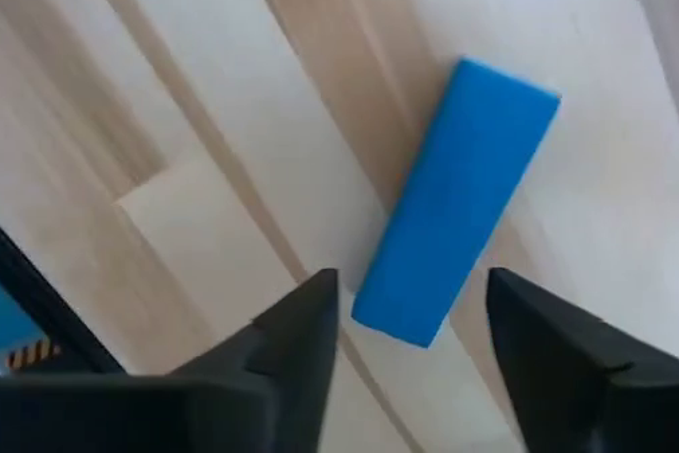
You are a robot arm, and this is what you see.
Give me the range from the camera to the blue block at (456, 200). 12.7 centimeters
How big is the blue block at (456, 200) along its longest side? 8.6 centimeters
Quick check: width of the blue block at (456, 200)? 2.9 centimeters
